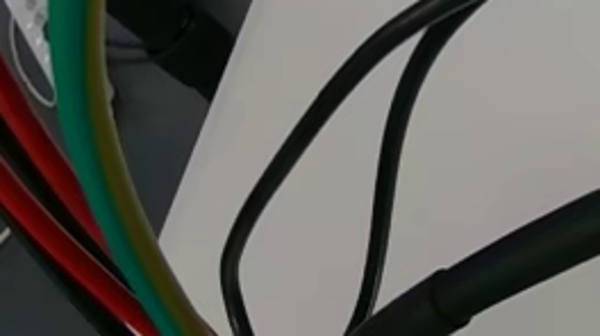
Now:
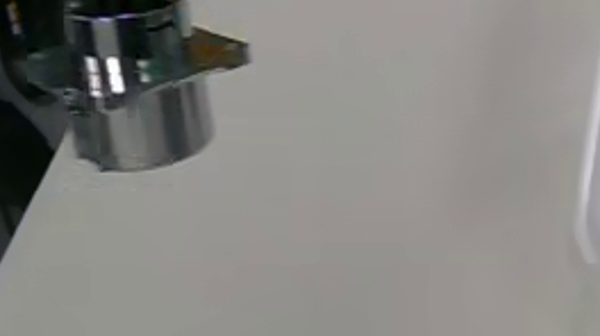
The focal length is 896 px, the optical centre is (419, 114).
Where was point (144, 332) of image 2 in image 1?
[307, 315]
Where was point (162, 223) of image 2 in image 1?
[322, 185]
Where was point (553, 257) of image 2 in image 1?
out of view
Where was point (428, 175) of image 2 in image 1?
out of view
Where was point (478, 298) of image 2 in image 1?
out of view
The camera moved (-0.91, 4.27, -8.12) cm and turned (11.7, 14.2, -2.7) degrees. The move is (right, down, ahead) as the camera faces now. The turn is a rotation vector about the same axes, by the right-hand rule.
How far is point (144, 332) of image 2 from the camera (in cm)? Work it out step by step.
In image 1: (307, 315)
Lens distortion: small
With the camera's turn undone = (307, 315) rotated by (-11.7, -14.2, 2.7) degrees = (35, 530)
Shift in y = 530 - 332 = 198 px
Pixels from centre = 530 - 114 = 416 px
Depth = (focal length * move down - pixels from centre * move ahead) / shift = (896 * 4.27 - 416 * (-8.12)) / 198 = (3825.92 - (-3377.92)) / 198 = 7203.84 / 198 = 36.4 cm
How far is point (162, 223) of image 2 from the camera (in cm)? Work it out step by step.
In image 1: (322, 185)
Lens distortion: small
With the camera's turn undone = (322, 185) rotated by (-11.7, -14.2, 2.7) degrees = (68, 376)
Shift in y = 376 - 223 = 153 px
Pixels from centre = 376 - 114 = 262 px
Depth = (focal length * move down - pixels from centre * move ahead) / shift = (896 * 4.27 - 262 * (-8.12)) / 153 = (3825.92 - (-2127.44)) / 153 = 5953.36 / 153 = 38.9 cm
